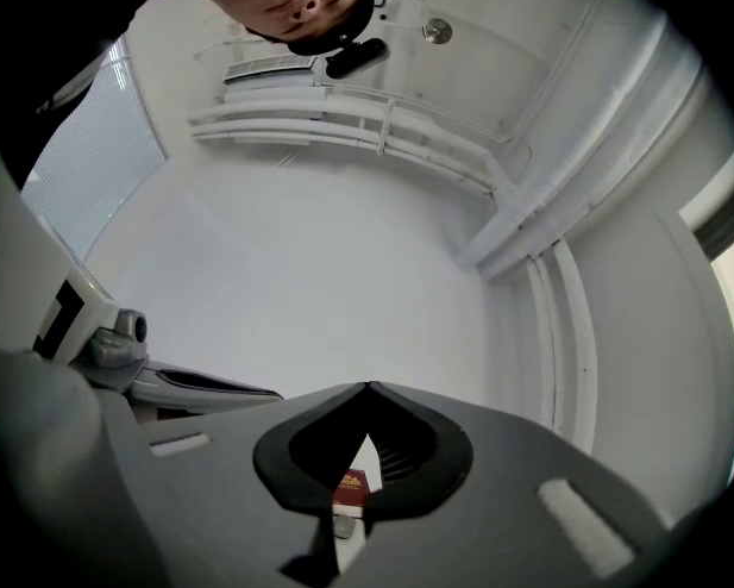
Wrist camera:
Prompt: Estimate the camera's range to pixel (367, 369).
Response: ~81.4 centimeters

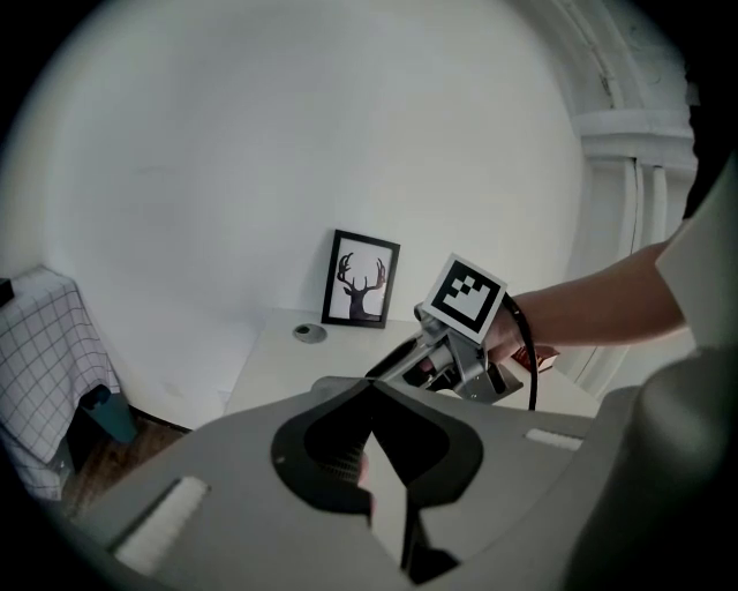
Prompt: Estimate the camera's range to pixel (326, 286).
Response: ~37.4 centimeters

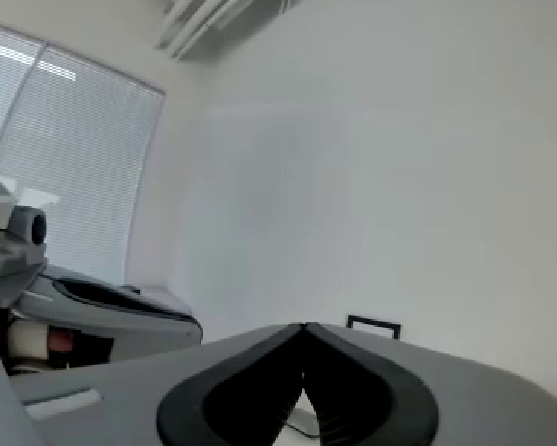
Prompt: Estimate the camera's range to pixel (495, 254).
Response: ~39.7 centimeters

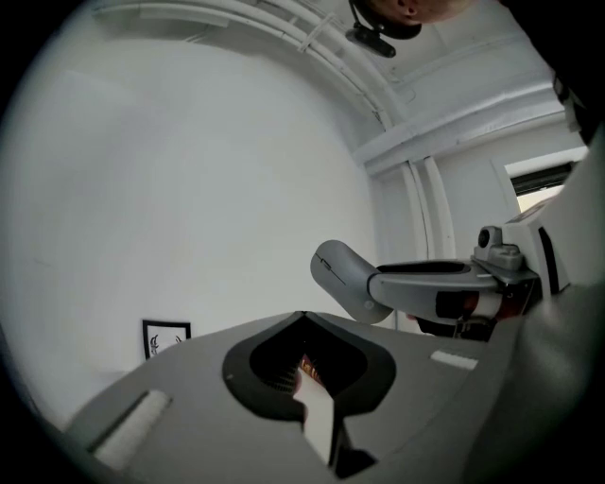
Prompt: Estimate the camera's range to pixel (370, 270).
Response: ~13.9 centimeters

